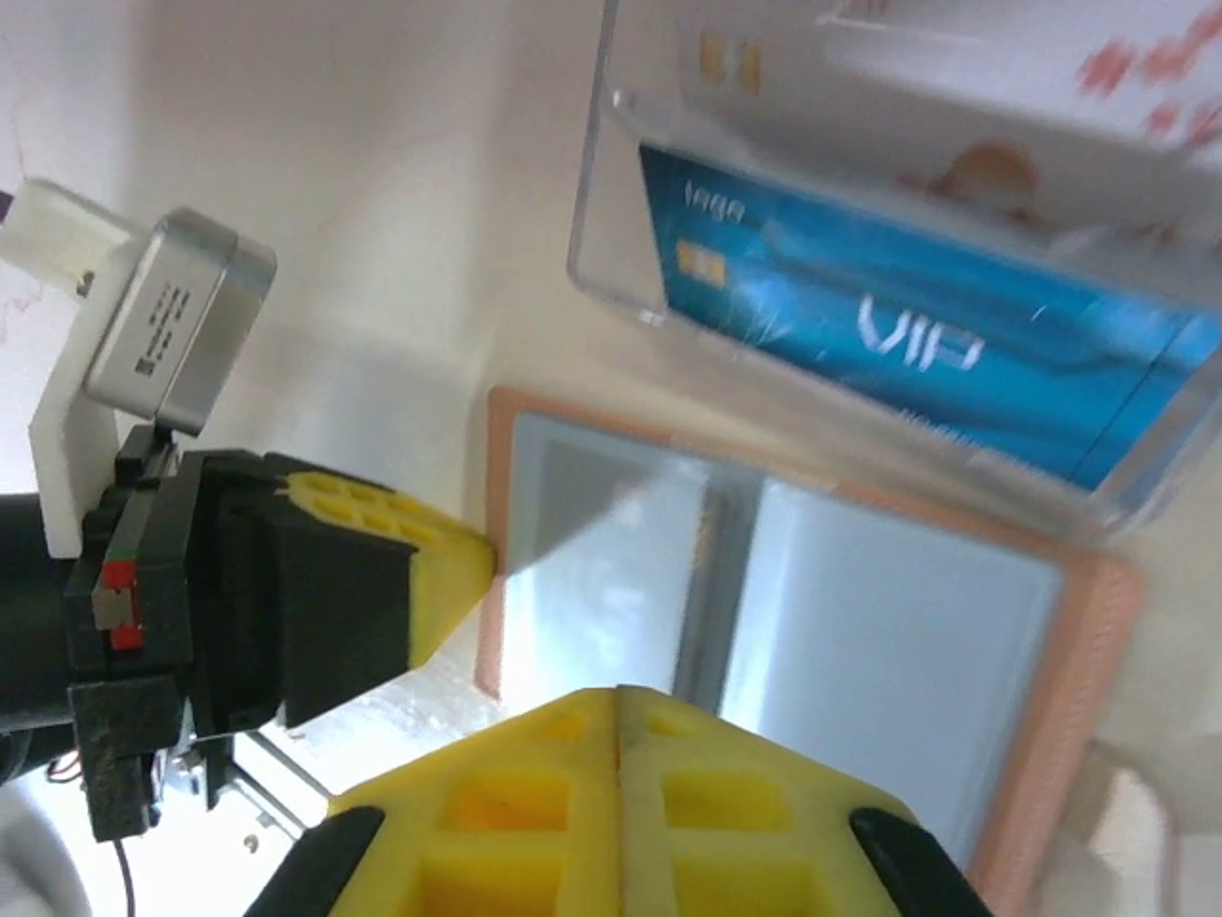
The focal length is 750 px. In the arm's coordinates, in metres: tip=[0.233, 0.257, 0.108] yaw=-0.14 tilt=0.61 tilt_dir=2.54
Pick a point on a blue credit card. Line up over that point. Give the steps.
Blue credit card: pixel (1045, 367)
Where the gripper would land: (822, 546)
Gap right in the image ~ 0.040 m
Gap up in the image ~ 0.042 m
Image right, in the arm's axes = (cos(yaw), sin(yaw)) = (cos(-0.14), sin(-0.14)) = (0.990, -0.140)
Image up, in the arm's axes = (-sin(yaw), cos(yaw)) = (0.140, 0.990)
Move = gap right * image right + gap up * image up = 0.040 * (0.990, -0.140) + 0.042 * (0.140, 0.990) = (0.045, 0.036) m
Goal = tip + move = (0.233, 0.257) + (0.045, 0.036) = (0.278, 0.293) m
Length of the move = sqrt(0.045**2 + 0.036**2) = 0.058 m
Lined up to begin with (within 0.02 m)? 0.058 >= 0.02, so no
